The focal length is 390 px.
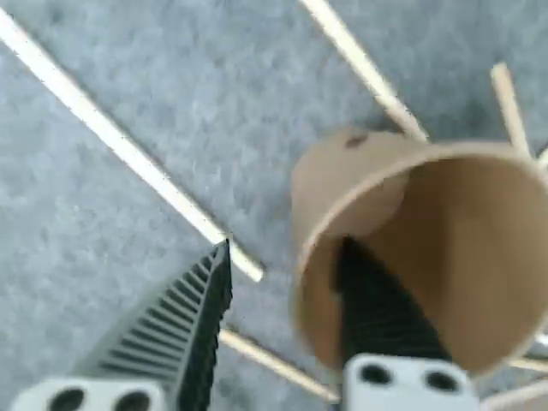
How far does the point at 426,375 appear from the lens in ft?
0.25

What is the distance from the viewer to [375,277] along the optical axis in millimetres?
112

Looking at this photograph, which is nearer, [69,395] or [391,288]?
[69,395]

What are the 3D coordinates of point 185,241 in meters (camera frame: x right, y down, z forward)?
(-0.041, 0.016, 0.182)

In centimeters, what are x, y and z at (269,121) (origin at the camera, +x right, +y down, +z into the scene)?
(-0.2, -3.7, 16.4)

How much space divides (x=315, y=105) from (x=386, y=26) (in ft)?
0.13

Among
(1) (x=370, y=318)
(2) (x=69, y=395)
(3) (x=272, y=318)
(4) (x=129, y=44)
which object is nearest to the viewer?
(2) (x=69, y=395)

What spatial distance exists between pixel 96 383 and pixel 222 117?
11.5cm

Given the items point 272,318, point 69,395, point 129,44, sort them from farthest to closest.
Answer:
1. point 272,318
2. point 129,44
3. point 69,395

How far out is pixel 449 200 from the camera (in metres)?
0.14

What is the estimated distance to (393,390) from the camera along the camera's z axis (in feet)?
0.23

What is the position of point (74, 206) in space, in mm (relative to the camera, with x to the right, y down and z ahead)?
(-89, 0, 173)

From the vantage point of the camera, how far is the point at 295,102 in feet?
0.53

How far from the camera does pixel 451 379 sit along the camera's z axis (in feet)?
0.24

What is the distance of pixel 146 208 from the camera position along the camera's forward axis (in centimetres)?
17.5

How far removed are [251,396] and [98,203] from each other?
0.448 feet

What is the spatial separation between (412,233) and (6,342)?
8.20 inches

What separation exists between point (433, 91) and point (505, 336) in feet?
0.33

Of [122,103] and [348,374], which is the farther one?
[122,103]

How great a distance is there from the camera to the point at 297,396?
0.23 meters

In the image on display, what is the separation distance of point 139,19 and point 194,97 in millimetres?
34

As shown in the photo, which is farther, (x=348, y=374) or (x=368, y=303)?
(x=368, y=303)

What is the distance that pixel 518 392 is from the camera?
229mm
